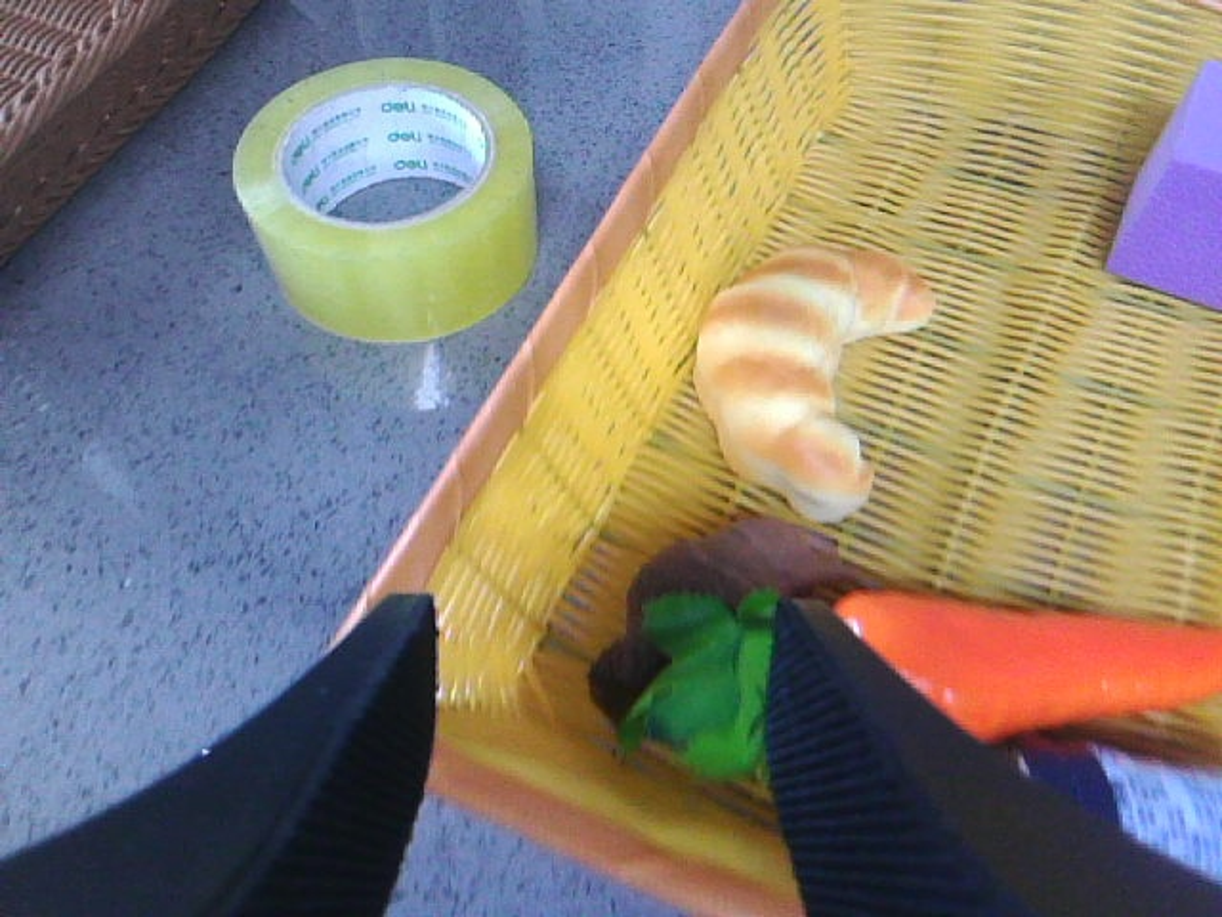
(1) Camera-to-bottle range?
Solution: 8.8 in
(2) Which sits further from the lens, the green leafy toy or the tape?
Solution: the tape
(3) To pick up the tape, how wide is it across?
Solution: 4.1 in
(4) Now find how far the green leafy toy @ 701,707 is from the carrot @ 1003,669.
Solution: 3.3 in
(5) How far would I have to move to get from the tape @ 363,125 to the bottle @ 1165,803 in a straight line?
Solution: 14.0 in
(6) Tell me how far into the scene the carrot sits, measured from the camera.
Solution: 9.7 in
